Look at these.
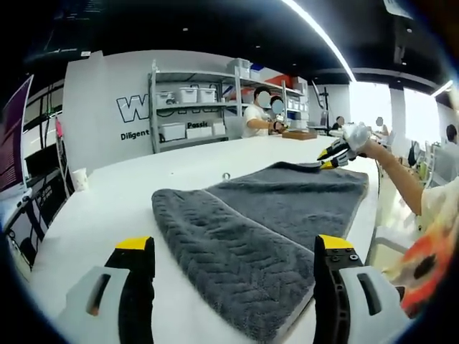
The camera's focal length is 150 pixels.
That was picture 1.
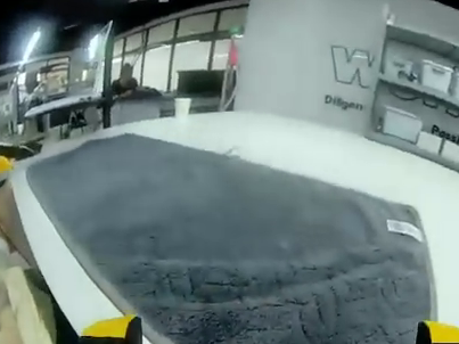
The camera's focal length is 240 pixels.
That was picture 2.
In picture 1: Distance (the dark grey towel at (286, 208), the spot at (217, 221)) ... 14 cm
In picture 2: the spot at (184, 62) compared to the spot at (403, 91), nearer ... the spot at (403, 91)
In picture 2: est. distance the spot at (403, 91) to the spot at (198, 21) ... 355 cm
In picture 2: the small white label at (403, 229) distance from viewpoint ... 23 cm
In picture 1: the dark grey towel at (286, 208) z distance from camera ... 28 cm
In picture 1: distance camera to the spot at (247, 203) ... 31 cm
